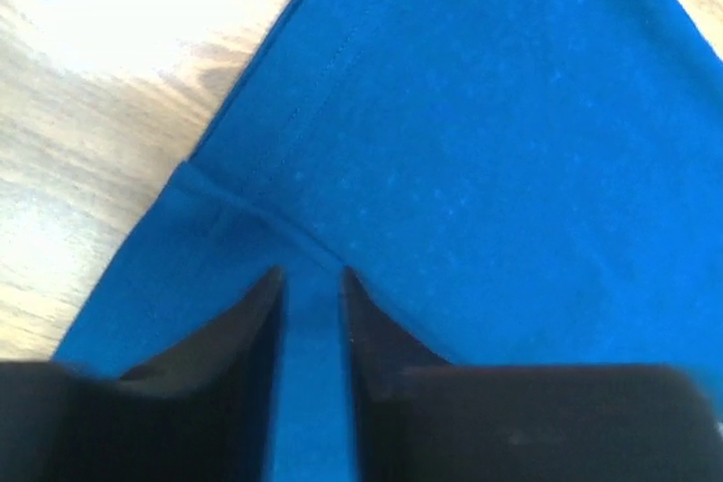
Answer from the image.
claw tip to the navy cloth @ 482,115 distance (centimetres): 9.4
